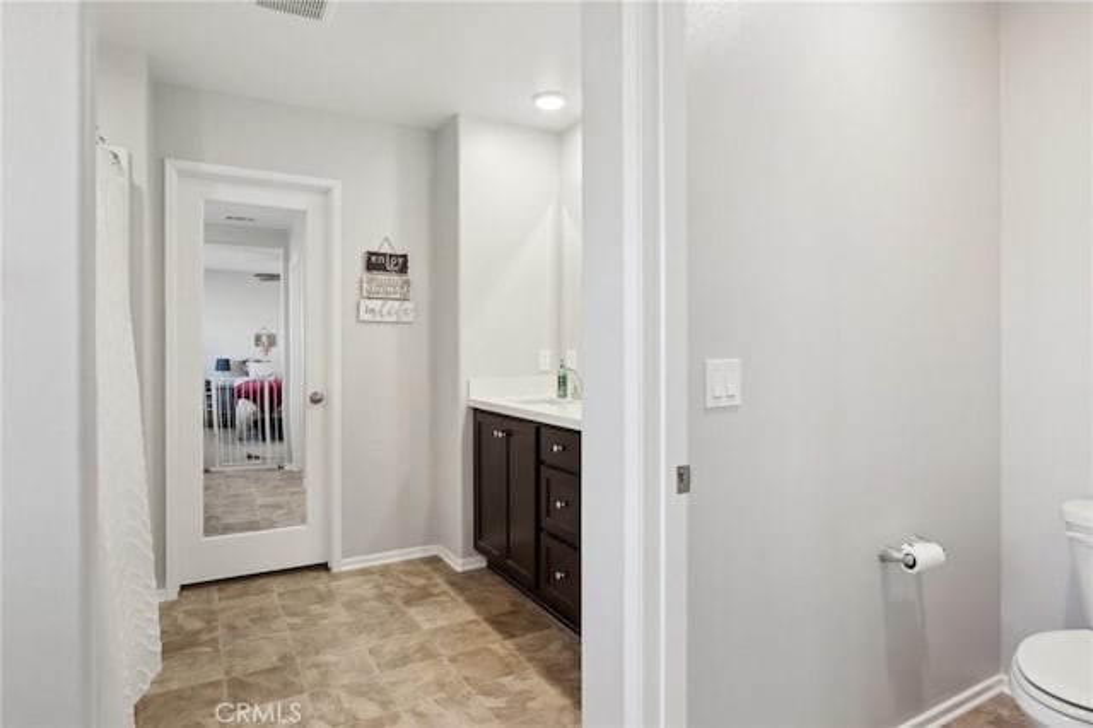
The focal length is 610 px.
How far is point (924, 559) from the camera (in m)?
1.631
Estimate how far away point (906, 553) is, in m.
1.657
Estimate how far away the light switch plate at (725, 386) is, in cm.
136.6
